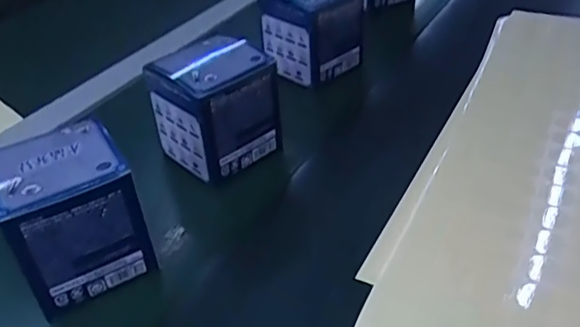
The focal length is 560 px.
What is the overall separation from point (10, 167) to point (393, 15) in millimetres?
570

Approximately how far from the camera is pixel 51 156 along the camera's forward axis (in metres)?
0.365

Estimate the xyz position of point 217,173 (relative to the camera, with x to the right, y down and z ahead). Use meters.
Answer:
(-0.061, 0.009, 0.474)

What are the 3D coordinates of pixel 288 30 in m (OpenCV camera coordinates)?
(-0.001, -0.138, 0.587)

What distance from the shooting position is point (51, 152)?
36.9cm

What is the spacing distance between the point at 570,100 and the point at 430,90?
246 millimetres

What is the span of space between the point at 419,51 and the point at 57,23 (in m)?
0.934

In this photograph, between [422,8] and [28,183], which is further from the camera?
[422,8]

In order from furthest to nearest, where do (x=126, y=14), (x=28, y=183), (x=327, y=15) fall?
(x=126, y=14) > (x=327, y=15) > (x=28, y=183)

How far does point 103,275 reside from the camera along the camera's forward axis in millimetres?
384

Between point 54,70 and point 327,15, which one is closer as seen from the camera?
point 327,15

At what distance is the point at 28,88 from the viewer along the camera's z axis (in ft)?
4.608

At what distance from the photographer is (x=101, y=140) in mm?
377

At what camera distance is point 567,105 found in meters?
0.943

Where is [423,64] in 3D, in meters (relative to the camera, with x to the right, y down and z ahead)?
(0.199, -0.148, 0.840)

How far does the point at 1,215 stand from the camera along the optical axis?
0.328 m

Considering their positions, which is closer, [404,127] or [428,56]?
[428,56]

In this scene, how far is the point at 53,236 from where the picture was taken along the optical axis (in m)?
0.348

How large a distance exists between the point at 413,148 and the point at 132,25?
0.777 meters

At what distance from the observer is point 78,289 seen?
1.243ft

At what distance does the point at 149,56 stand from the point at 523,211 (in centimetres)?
64.5

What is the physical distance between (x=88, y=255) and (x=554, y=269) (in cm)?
70.4

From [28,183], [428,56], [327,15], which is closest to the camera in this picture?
[28,183]
